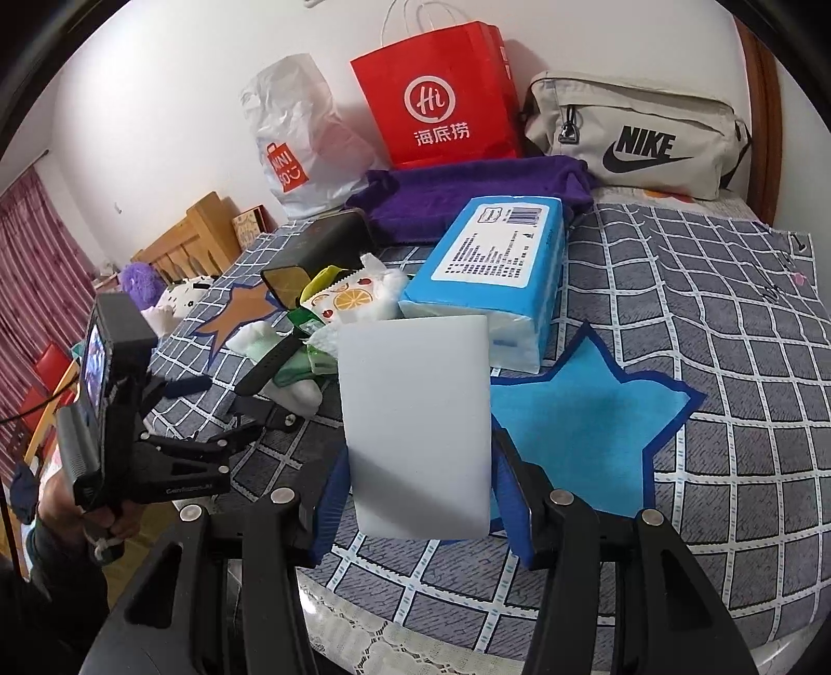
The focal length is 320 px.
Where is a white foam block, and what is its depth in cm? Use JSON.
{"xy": [416, 416], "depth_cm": 10.1}
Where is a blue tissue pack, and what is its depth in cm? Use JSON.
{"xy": [494, 270], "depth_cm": 19.3}
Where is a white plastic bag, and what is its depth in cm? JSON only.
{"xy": [296, 140], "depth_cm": 42.5}
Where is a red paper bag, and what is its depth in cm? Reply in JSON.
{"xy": [442, 94], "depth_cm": 36.9}
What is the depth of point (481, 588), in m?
0.120
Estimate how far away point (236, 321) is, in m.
0.380
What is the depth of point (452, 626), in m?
0.110
